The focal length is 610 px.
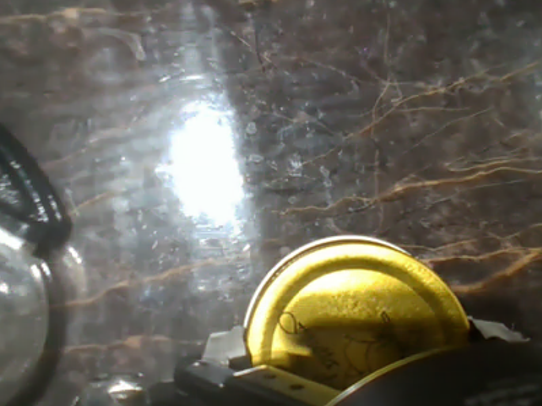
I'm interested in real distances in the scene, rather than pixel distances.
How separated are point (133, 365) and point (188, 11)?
157 millimetres

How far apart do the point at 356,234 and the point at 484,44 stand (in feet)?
0.333

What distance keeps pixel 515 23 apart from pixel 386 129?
0.074m

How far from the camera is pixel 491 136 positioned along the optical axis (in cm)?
27.3

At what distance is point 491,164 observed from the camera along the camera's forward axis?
27.2 centimetres

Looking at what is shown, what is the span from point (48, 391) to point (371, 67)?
0.649 ft

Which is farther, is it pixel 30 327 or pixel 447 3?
pixel 447 3

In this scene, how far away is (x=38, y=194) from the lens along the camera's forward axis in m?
0.251

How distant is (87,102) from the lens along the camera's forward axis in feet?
0.879

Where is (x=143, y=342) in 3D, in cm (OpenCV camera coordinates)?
(-5.5, 6.0, 26.1)

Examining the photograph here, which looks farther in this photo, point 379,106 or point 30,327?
point 379,106

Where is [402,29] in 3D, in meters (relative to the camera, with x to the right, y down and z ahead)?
(0.058, -0.077, 0.275)

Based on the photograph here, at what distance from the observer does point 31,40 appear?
0.269 meters

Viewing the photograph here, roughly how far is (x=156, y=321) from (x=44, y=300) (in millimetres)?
47

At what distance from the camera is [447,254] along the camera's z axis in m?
0.269

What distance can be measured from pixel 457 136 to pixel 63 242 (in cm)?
17.8

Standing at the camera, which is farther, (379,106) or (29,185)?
(379,106)

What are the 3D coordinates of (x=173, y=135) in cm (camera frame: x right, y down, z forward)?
(-4.3, -3.0, 26.8)

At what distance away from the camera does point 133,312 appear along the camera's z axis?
0.262 m

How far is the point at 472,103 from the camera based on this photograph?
0.274m

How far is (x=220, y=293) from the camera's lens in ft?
0.866
